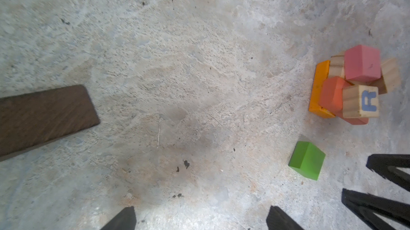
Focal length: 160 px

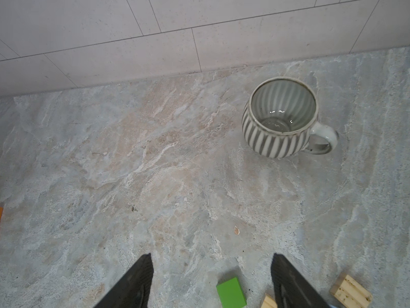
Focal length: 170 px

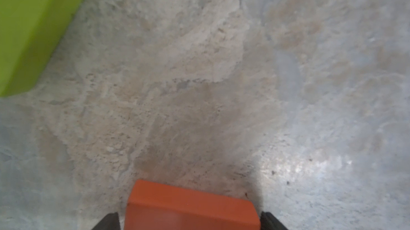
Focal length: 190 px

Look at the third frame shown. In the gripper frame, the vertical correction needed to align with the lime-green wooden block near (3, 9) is 9 centimetres up.
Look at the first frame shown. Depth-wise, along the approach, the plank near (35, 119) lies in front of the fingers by 3 centimetres.
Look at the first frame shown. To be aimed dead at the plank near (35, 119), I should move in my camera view up.
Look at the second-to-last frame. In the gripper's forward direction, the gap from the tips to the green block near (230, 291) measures 7 centimetres.
